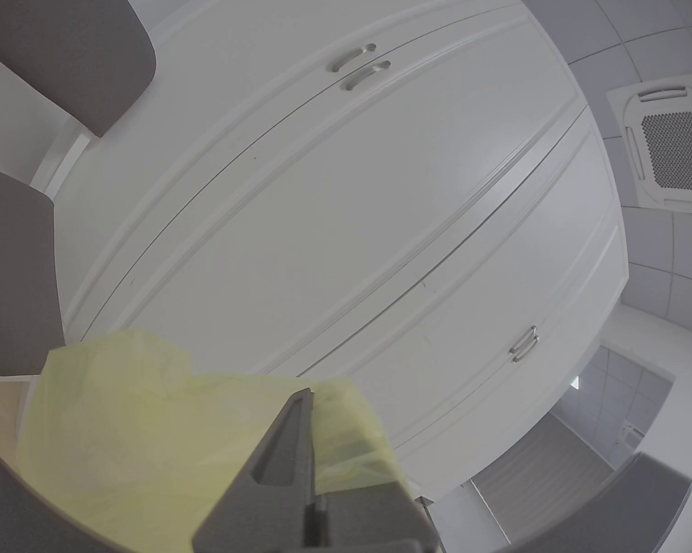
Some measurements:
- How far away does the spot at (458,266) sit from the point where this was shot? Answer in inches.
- 19.0 inches
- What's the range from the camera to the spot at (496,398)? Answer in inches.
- 24.8 inches
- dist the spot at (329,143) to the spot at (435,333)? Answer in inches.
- 17.6 inches
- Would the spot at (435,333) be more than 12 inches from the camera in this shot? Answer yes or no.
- yes
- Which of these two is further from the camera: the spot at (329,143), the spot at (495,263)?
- the spot at (495,263)
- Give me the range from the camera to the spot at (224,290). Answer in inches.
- 15.7 inches
